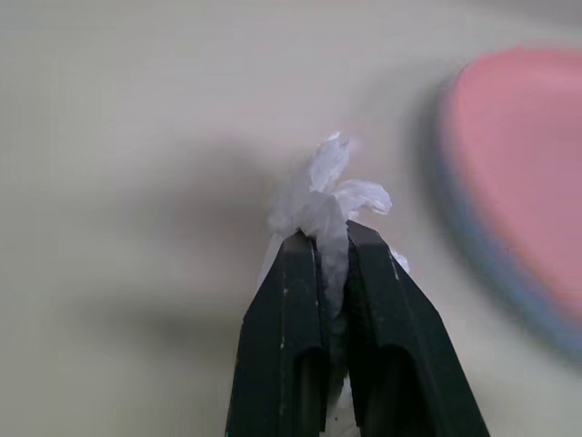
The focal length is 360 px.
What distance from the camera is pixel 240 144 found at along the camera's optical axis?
0.521 feet

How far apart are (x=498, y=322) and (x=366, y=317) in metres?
0.084

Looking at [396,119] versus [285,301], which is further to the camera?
[396,119]

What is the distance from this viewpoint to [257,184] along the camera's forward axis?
0.146m

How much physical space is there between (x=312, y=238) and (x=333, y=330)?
20 mm

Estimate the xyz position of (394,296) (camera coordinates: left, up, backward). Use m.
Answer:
(-0.019, -0.014, -0.063)

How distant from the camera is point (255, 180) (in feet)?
0.484

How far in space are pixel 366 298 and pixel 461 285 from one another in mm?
80

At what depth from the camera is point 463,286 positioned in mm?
126

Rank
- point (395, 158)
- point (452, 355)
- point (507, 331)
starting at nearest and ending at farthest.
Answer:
point (452, 355)
point (507, 331)
point (395, 158)

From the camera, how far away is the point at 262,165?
0.503ft

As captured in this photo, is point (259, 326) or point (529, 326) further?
point (529, 326)

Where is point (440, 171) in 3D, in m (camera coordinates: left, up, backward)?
(-0.069, 0.021, -0.159)

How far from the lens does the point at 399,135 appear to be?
0.567ft

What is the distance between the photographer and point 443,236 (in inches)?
5.42

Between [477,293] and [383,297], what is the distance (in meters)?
0.081

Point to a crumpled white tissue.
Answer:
[327, 196]

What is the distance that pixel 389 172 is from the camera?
15.8 cm
